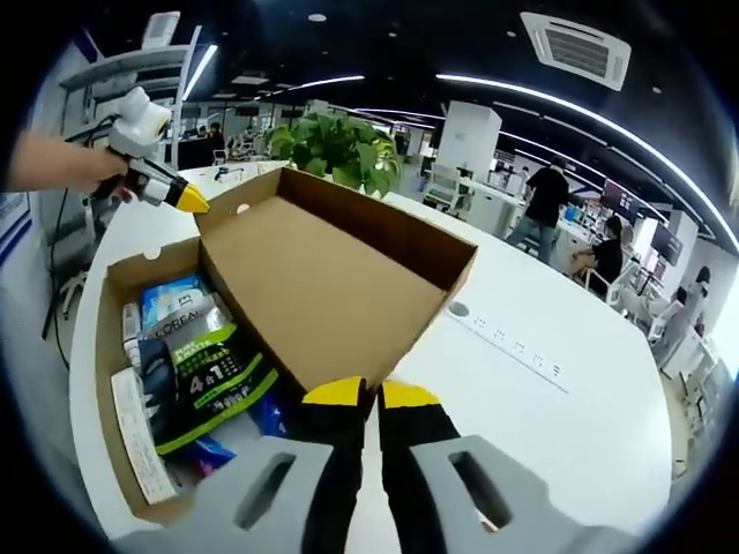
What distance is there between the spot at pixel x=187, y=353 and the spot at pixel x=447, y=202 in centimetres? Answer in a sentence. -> The spot at pixel x=187, y=353 and the spot at pixel x=447, y=202 sit about 329.3 centimeters from each other.
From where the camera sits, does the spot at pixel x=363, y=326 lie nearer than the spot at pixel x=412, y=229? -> Yes.
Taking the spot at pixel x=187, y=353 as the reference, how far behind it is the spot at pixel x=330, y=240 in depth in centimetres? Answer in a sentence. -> Depth-wise, the spot at pixel x=330, y=240 exceeds the spot at pixel x=187, y=353 by 8.5 centimeters.
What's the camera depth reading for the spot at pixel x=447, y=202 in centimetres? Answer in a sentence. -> In this image, the depth of the spot at pixel x=447, y=202 is roughly 305.8 centimeters.
